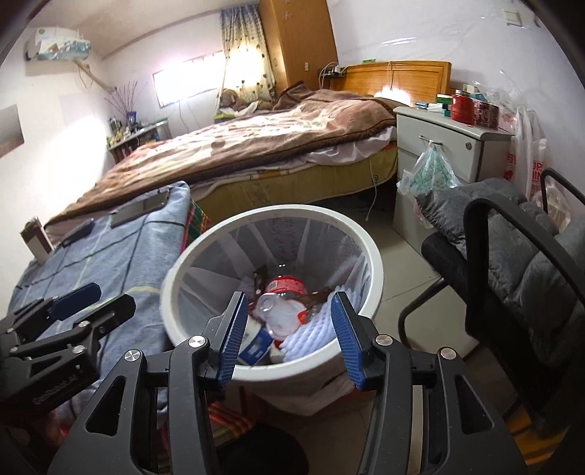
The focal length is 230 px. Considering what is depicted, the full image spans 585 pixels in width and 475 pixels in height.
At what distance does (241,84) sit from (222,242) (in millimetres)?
2762

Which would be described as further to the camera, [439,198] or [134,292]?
[439,198]

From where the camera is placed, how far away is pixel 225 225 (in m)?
0.31

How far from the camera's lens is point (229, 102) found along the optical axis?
2238 mm

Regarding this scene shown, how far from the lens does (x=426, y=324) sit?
0.62m

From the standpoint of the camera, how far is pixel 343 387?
0.652 ft

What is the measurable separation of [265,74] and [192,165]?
2.22 meters

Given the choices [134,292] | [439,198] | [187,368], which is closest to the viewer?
[187,368]

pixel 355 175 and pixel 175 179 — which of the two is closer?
pixel 175 179

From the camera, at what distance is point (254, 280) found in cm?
34.6

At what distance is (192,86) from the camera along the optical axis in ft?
7.01

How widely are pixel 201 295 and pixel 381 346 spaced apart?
254 mm

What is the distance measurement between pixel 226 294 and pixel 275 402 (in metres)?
0.18

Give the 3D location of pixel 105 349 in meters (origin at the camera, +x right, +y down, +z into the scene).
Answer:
(-0.199, 0.117, 0.167)

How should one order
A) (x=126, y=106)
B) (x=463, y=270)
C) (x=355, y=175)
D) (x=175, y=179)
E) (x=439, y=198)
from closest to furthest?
(x=463, y=270) < (x=439, y=198) < (x=175, y=179) < (x=355, y=175) < (x=126, y=106)

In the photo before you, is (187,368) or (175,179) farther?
(175,179)

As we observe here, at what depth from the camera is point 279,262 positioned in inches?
14.50

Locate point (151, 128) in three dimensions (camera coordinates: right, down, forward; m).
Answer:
(-1.546, -1.321, 2.014)

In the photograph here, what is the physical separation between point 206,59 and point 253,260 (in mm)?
2940

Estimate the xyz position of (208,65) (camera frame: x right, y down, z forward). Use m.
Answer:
(-0.954, -2.180, 2.007)

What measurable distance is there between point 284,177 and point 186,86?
98.19 inches

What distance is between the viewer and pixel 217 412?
8.08 inches

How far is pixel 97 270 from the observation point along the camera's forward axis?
0.29m
